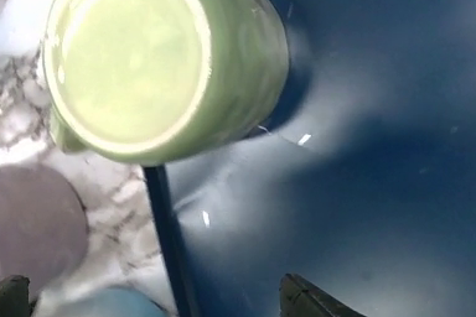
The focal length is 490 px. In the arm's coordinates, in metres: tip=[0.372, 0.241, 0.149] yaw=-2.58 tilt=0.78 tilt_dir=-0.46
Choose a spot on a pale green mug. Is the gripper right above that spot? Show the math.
Pale green mug: at (165, 51)
Spot straight below the gripper: (272, 210)
Gap right in the picture ≈ -0.014 m
Gap up in the picture ≈ 0.073 m
Picture right, in the arm's axes = (cos(yaw), sin(yaw)) = (cos(-2.58), sin(-2.58)) = (-0.846, -0.533)
Picture up, in the arm's axes = (-sin(yaw), cos(yaw)) = (0.533, -0.846)
Move = gap right × picture right + gap up × picture up = -0.014 × (-0.846, -0.533) + 0.073 × (0.533, -0.846) = (0.051, -0.054) m
Target = tip + move = (0.372, 0.241) + (0.051, -0.054) = (0.423, 0.187) m
Distance to move = √(0.051² + (-0.054)²) = 0.074 m
Lined up (within 0.02 m)? 0.074 ≥ 0.02, so no
